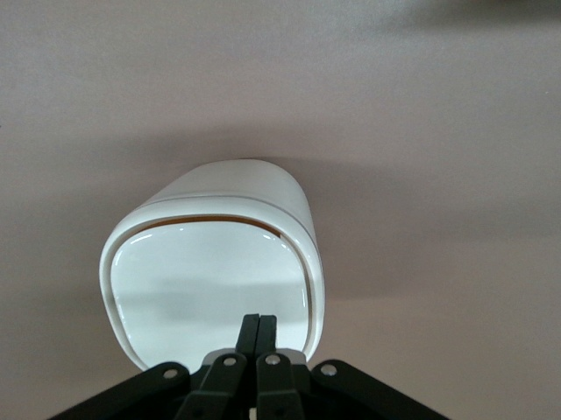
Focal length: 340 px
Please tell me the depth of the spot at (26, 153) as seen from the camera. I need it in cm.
The spot at (26, 153) sits about 31.0 centimetres away.
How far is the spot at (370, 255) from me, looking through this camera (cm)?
33.4 centimetres.
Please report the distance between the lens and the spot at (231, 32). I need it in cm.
The depth is 26.8 centimetres.
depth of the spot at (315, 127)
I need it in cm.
About 29.2 centimetres from the camera.
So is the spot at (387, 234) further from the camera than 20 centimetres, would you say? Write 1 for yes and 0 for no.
1
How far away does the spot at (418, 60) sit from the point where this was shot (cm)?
About 27.0 centimetres.
